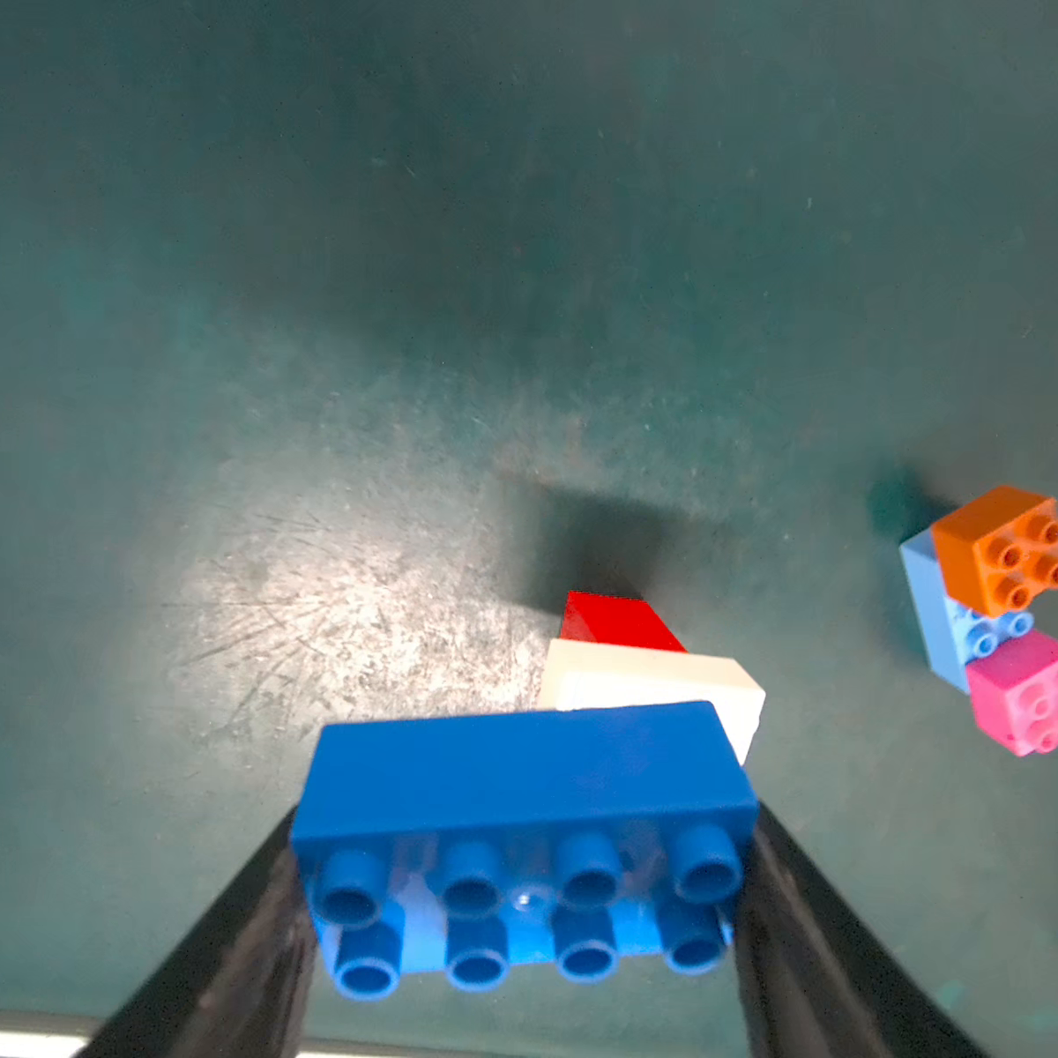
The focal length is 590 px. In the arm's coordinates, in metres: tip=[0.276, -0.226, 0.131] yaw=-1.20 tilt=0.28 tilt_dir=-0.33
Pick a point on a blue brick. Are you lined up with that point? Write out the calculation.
Blue brick: at (495, 843)
Going straight down, the gripper lands at: (522, 852)
Gap right in the picture ≈ -0.005 m
Gap up in the picture ≈ 0.014 m
Picture right, in the arm's axes = (cos(yaw), sin(yaw)) = (cos(-1.20), sin(-1.20)) = (0.362, -0.932)
Picture up, in the arm's axes = (-sin(yaw), cos(yaw)) = (0.932, 0.362)
Move = gap right × picture right + gap up × picture up = -0.005 × (0.362, -0.932) + 0.014 × (0.932, 0.362) = (0.011, 0.010) m
Target = tip + move = (0.276, -0.226) + (0.011, 0.010) = (0.287, -0.216) m
Distance to move = √(0.011² + 0.010²) = 0.015 m
Lined up (within 0.02 m)? 0.015 < 0.02, so yes
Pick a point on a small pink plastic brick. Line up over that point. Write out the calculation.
Small pink plastic brick: at (1030, 685)
Going straight down, the gripper lands at: (522, 852)
Gap right in the picture ≈ 0.197 m
Gap up in the picture ≈ -0.036 m (measured in the arm's xy plane; from this camera angle, the point appears above the landing spot)
Picture right, in the arm's axes = (cos(yaw), sin(yaw)) = (cos(-1.20), sin(-1.20)) = (0.362, -0.932)
Picture up, in the arm's axes = (-sin(yaw), cos(yaw)) = (0.932, 0.362)
Move = gap right × picture right + gap up × picture up = 0.197 × (0.362, -0.932) + (-0.036) × (0.932, 0.362) = (0.038, -0.197) m
Target = tip + move = (0.276, -0.226) + (0.038, -0.197) = (0.314, -0.423) m
Distance to move = √(0.038² + (-0.197)²) = 0.201 m
Already lined up (within 0.02 m)? 0.201 ≥ 0.02, so no
